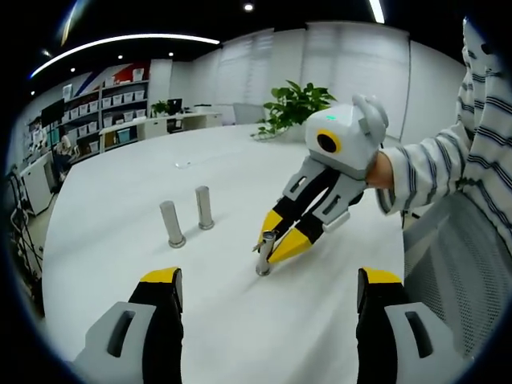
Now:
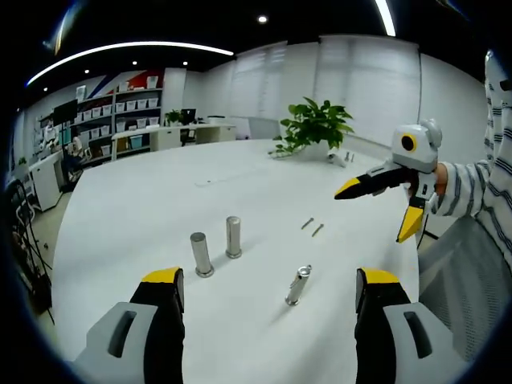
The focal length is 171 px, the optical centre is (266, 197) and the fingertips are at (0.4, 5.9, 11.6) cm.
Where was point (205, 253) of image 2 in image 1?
[175, 222]
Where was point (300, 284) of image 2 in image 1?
[266, 250]
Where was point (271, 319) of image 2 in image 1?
[240, 288]
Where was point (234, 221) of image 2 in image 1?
[202, 190]
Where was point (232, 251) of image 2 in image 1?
[204, 223]
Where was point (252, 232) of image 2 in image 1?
[226, 206]
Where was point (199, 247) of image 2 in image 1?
[169, 216]
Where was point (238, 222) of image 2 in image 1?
[206, 191]
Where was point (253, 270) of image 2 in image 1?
[224, 240]
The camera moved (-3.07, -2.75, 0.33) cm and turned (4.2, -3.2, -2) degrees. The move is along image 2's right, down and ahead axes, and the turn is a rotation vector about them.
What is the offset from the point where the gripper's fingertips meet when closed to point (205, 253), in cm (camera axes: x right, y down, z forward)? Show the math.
Match in image 1: (175, 222)
Lens distortion: too large to triangulate
Depth by eye ≈ 19.5 cm
Right of the camera ≈ -7.6 cm
Down from the camera ≈ 7.0 cm
Offset = (right, down, depth) - fingertips = (-7.6, 7.0, 19.5) - (0.4, 5.9, 11.6) = (-8.0, 1.1, 7.9) cm
Is that point where the fingertips would close? no
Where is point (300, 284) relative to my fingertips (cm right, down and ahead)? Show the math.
Match in image 1: (266, 250)
Lens distortion: too large to triangulate
Depth by eye ≈ 16.3 cm
Right of the camera ≈ 3.6 cm
Down from the camera ≈ 9.3 cm
Offset = (right, down, depth) - fingertips = (3.6, 9.3, 16.3) - (0.4, 5.9, 11.6) = (3.2, 3.4, 4.7) cm
Is that point where the fingertips would close? no
